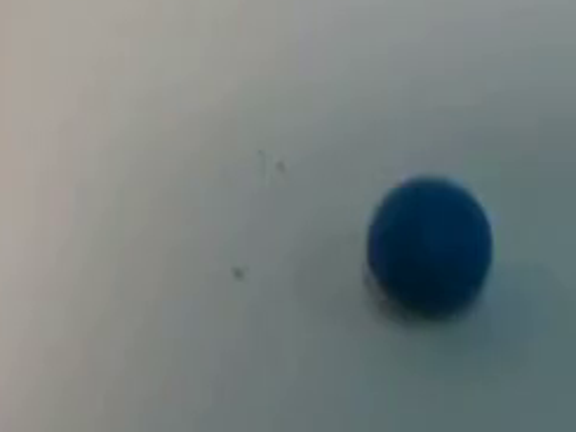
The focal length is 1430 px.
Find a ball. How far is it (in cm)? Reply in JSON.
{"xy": [429, 247], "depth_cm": 44.1}
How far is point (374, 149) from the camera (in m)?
0.51
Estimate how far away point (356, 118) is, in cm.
51.8
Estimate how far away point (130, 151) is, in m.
0.52
